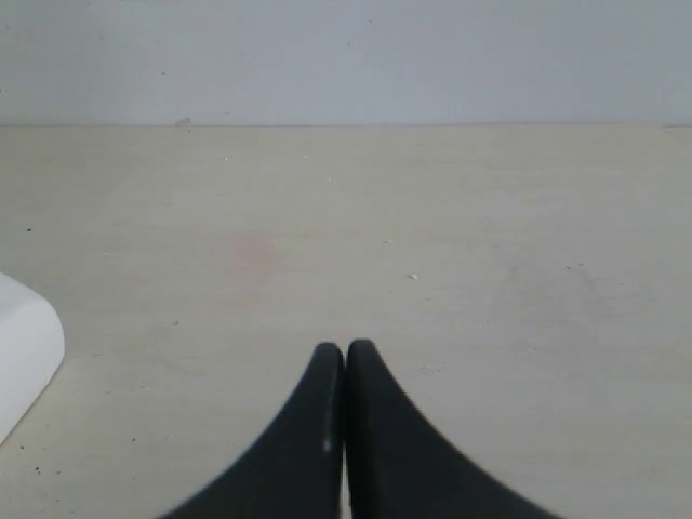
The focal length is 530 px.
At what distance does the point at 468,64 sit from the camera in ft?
2.071

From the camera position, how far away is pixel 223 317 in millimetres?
393

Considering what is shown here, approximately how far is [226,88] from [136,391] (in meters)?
0.422

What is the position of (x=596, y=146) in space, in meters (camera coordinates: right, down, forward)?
(0.292, -0.105, 0.623)

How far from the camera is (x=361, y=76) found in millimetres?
642

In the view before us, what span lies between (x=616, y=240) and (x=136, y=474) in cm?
41.1

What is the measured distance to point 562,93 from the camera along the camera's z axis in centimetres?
65.2

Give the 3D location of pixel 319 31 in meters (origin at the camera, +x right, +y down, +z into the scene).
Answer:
(-0.028, -0.234, 0.611)

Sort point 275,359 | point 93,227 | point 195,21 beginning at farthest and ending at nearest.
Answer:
point 195,21, point 93,227, point 275,359

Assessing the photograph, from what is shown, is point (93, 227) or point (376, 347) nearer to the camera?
point (376, 347)

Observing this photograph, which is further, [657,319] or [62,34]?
[62,34]

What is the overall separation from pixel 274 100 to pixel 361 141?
4.81 inches

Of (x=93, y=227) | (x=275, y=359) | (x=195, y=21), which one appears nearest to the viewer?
(x=275, y=359)

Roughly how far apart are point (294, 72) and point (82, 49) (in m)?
0.248

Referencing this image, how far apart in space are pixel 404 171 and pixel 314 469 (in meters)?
0.523

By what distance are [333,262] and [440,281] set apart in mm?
90

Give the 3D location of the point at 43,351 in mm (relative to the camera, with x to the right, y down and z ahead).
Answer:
(-188, 72, 337)

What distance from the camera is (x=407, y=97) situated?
2.157 ft

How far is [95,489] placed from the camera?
28.7 cm

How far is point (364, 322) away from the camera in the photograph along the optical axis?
1.269ft

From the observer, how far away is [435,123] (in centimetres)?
67.8

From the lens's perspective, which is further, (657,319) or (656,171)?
(656,171)

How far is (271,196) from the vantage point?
21.19 inches
